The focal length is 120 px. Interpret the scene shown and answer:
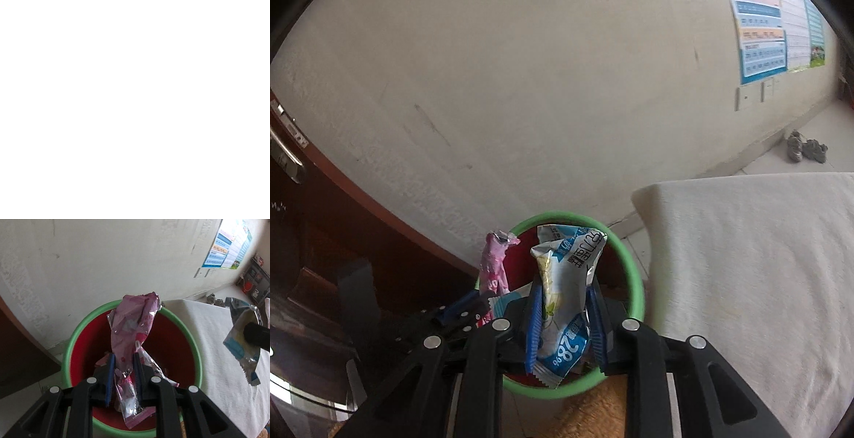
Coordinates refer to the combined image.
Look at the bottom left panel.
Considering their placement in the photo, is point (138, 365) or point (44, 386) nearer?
point (138, 365)

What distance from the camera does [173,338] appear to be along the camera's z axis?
25.7 centimetres

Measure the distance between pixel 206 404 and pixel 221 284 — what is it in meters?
1.643

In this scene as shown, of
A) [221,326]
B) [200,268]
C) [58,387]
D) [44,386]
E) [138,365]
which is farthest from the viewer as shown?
[200,268]

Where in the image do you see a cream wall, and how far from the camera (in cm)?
(95, 250), 28.5 cm

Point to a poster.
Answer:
(231,244)

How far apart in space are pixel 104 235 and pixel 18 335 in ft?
1.188

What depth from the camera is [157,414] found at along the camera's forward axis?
5.5 cm

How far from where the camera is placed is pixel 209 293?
1.148 metres

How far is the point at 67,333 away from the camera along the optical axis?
20.33 inches

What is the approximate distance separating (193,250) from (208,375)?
58.0cm

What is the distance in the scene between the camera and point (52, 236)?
0.181 m

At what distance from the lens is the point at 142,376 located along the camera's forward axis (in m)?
0.085

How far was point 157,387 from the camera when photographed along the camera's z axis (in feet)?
0.237

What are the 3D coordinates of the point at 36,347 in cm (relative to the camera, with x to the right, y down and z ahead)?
(-31.9, 6.5, 30.4)

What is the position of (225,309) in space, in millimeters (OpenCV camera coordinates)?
(336, -68, 358)

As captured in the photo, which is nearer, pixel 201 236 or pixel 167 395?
pixel 167 395

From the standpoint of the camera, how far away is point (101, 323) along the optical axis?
23.6 centimetres

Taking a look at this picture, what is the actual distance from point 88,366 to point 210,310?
370 millimetres

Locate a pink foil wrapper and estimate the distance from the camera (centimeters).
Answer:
[135, 320], 12.5 centimeters
